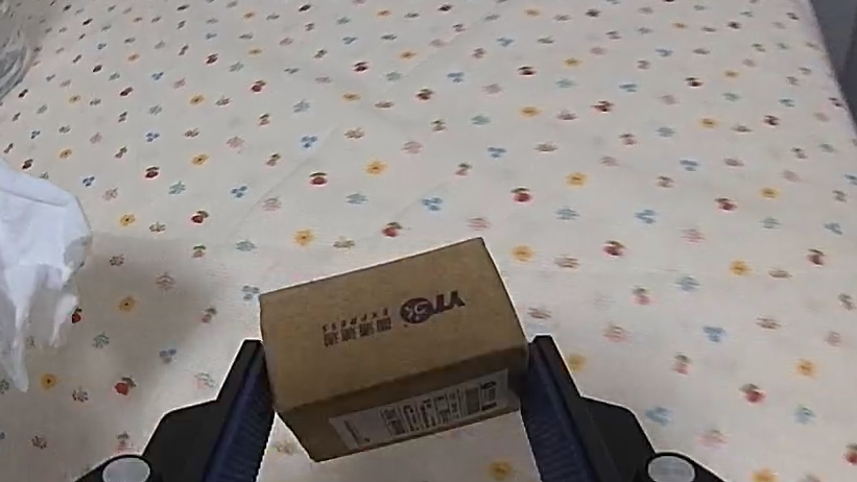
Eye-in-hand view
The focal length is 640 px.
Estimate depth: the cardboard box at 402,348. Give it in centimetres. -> That's 10.9cm.
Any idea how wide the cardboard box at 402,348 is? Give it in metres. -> Around 0.044m across.
